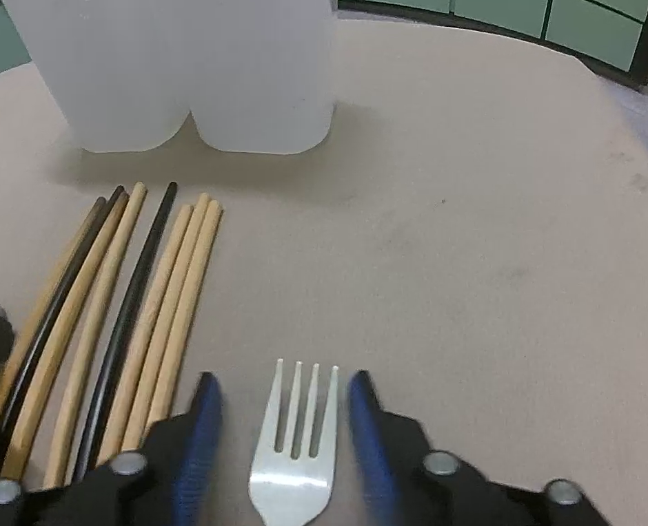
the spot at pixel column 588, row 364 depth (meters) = 0.124
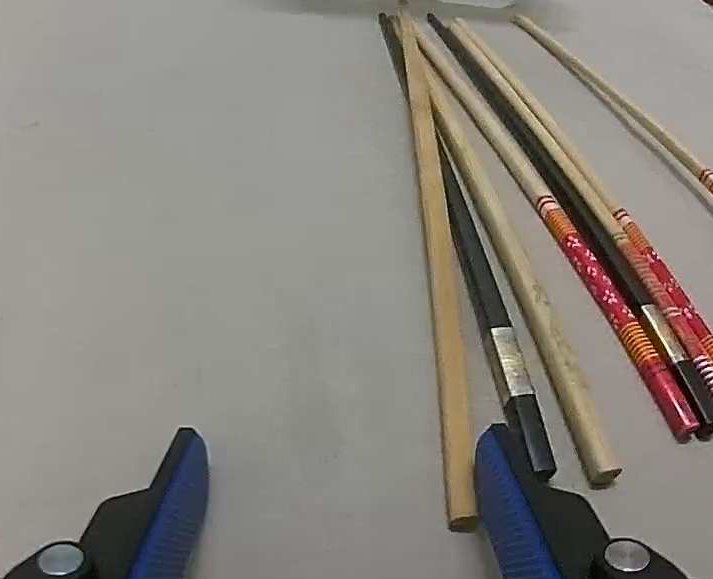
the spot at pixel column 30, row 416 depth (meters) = 0.128
